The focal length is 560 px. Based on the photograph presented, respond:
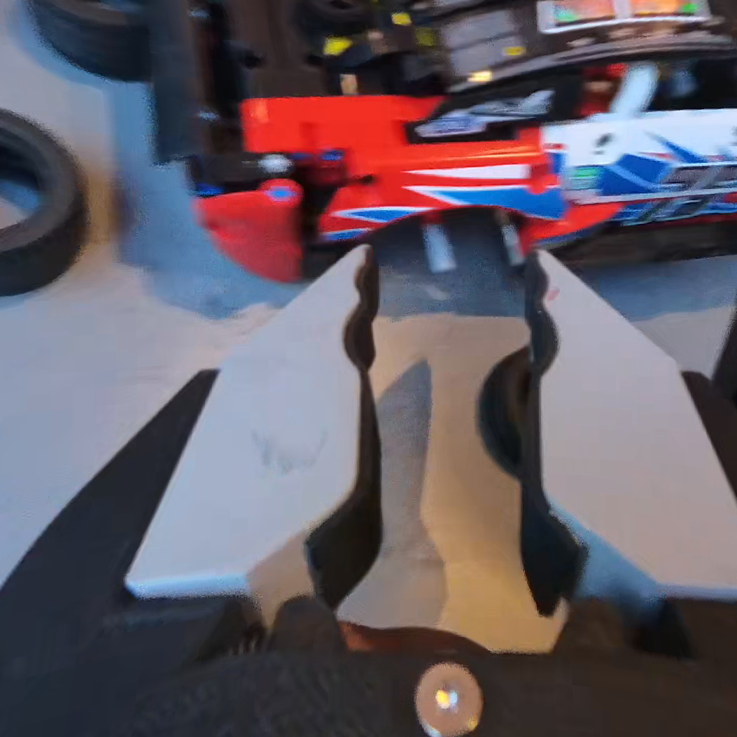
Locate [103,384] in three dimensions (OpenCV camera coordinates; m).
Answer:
(-0.065, 0.002, 0.158)

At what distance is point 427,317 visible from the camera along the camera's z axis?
19.5 centimetres

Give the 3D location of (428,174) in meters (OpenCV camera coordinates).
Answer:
(0.018, -0.054, 0.148)

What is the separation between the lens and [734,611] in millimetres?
58

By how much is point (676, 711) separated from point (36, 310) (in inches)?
6.36

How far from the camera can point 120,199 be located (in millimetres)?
173

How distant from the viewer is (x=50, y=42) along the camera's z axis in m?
0.177

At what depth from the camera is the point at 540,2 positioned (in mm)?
140

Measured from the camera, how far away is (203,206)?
0.479ft

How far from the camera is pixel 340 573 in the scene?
78 millimetres

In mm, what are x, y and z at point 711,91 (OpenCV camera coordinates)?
(116, -93, 164)

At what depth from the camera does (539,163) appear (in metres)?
0.153

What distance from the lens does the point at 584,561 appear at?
0.223 feet
